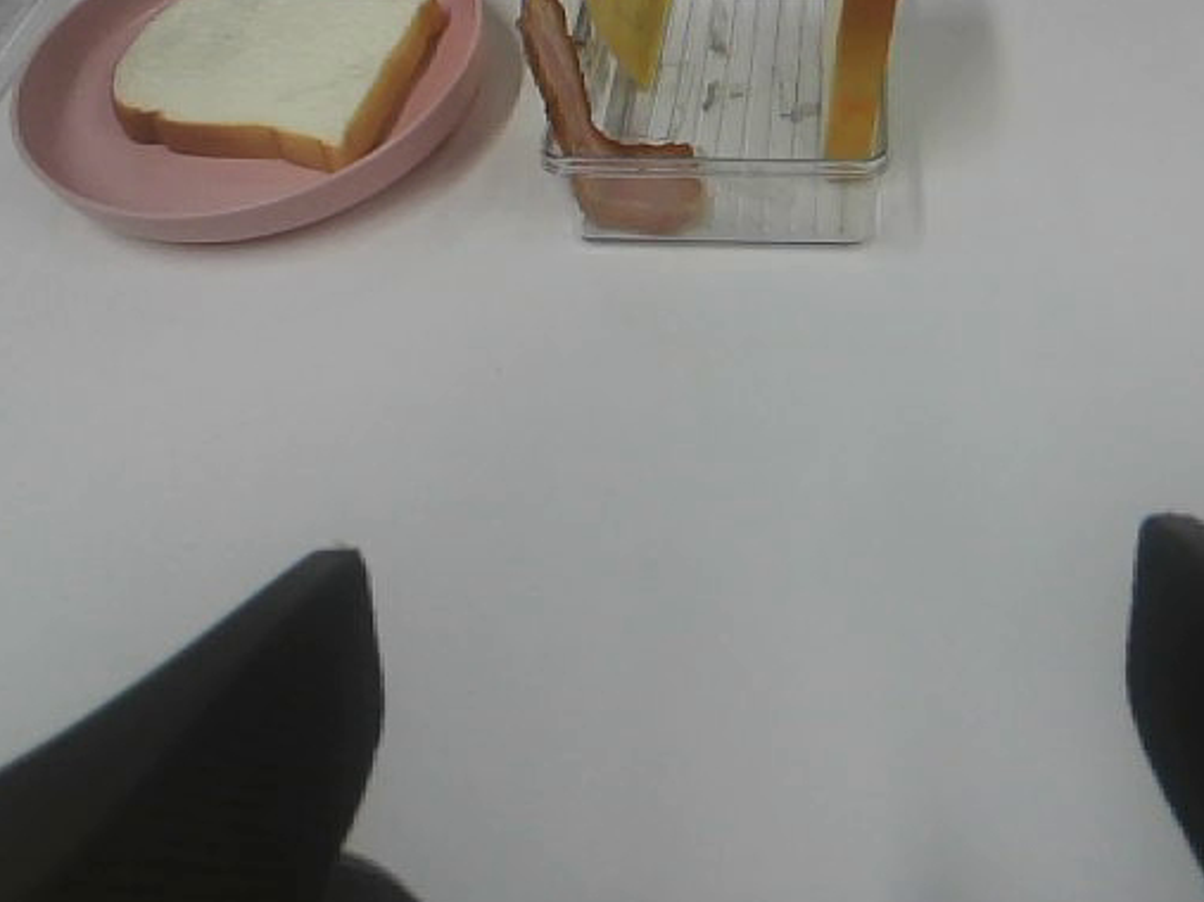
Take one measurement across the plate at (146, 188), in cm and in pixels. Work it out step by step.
Physical size ≈ 20.0 cm
Edge pixels: (22, 150), (481, 13)
Size in pixels = √((481 - 22)² + (150 - 13)²) = 479 px
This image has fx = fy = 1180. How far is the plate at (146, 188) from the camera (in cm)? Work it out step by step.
Distance = focal length · physical size / size in pixels = 1180 · 20.0 / 479 = 49.3 cm
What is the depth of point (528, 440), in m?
0.42
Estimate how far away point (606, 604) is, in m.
0.38
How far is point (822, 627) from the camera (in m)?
0.37
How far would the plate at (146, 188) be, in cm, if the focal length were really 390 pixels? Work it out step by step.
Distance = focal length · physical size / size in pixels = 390 · 20.0 / 479 = 16.3 cm
